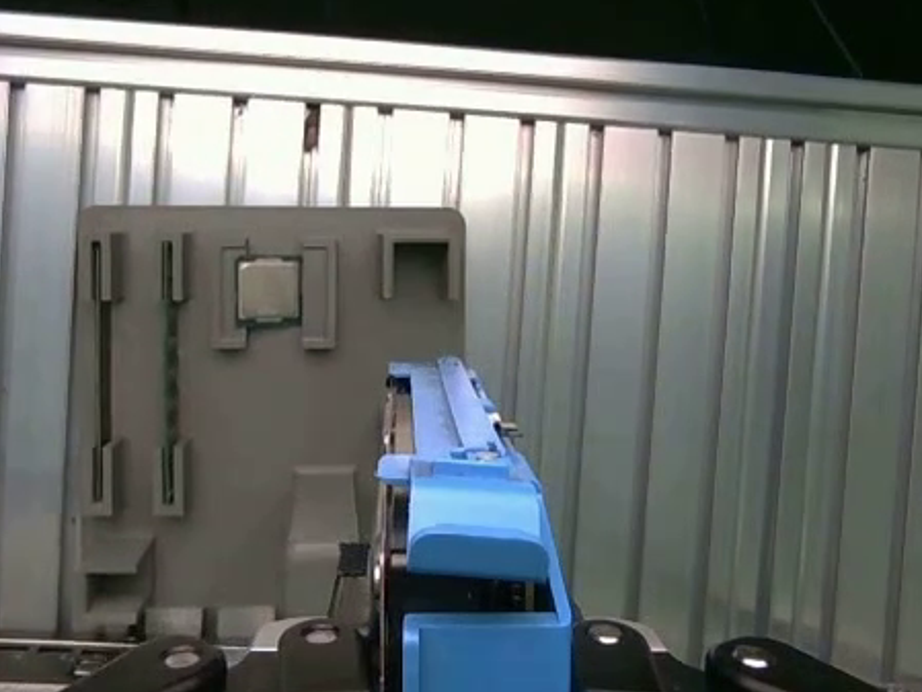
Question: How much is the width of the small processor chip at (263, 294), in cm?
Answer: 3.2

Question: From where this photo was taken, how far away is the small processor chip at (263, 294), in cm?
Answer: 42.8

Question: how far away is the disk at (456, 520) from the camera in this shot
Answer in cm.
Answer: 11.1

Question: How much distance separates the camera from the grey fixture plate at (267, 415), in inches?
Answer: 17.2

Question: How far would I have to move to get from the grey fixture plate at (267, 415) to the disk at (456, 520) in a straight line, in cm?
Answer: 33.8

